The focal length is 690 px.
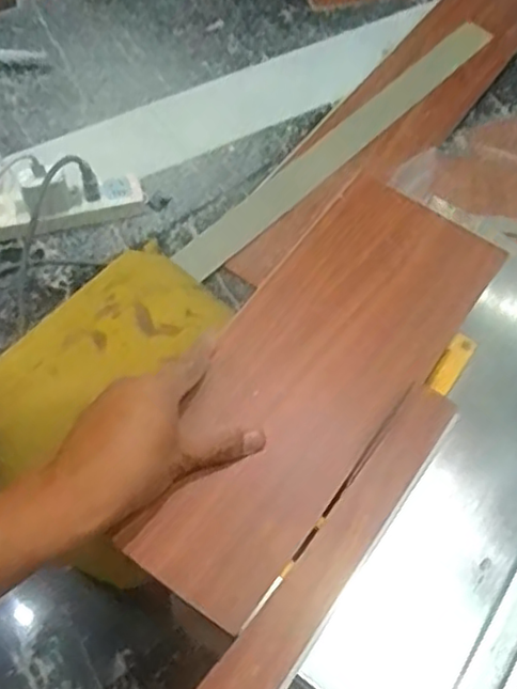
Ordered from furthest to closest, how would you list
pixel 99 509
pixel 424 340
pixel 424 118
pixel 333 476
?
pixel 424 118 > pixel 424 340 > pixel 333 476 > pixel 99 509

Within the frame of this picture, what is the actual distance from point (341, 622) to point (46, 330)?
0.32m

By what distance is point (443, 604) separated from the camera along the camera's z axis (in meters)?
0.45

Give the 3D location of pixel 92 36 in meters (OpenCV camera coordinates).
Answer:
(-0.245, -0.453, 1.042)

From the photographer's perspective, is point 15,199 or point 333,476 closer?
point 333,476

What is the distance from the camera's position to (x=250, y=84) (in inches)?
40.56

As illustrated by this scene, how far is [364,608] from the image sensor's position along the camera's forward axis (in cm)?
44.0

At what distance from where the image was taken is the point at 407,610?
17.43 inches

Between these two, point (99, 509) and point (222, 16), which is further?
point (222, 16)

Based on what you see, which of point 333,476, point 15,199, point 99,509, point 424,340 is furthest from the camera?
point 15,199

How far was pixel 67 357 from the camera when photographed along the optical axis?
53.6 cm

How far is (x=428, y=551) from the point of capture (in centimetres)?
46.0

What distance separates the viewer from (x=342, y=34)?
1083 millimetres

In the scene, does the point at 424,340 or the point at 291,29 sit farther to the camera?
the point at 291,29

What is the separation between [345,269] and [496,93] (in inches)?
25.50

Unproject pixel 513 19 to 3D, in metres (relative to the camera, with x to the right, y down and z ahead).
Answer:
(0.399, -0.508, 1.105)

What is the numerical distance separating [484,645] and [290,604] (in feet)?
0.42

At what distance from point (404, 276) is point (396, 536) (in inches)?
8.34

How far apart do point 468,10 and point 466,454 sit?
0.88m

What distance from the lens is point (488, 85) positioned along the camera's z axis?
41.51 inches

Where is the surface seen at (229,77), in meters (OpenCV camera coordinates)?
(-0.043, -0.390, 1.030)

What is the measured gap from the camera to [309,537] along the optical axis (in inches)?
17.96

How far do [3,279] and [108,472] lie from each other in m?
0.51
